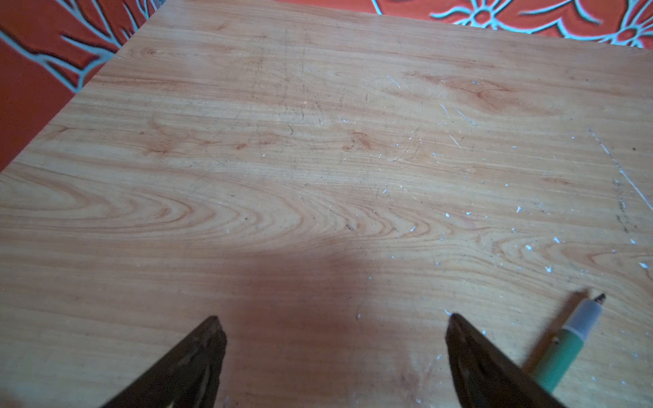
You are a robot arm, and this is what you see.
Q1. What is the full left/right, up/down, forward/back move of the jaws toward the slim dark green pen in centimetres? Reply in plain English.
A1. 14.4 cm to the right, 5.2 cm down and 2.4 cm forward in the hand's frame.

